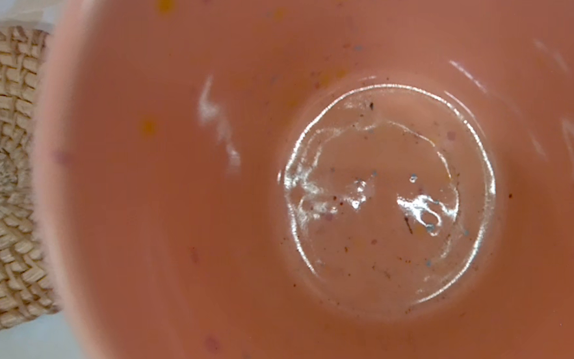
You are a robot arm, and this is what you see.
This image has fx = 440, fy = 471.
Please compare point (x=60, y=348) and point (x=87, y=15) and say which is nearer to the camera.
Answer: Point (x=87, y=15)
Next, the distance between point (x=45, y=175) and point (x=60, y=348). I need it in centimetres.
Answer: About 14.1 cm
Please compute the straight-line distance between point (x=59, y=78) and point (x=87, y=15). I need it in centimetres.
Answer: About 0.8 cm
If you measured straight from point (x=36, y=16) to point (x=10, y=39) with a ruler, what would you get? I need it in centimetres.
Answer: About 1.6 cm
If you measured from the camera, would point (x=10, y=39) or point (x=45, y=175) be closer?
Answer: Point (x=45, y=175)
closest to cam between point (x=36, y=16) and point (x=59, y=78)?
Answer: Point (x=59, y=78)
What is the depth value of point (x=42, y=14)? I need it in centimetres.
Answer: About 21.5 cm
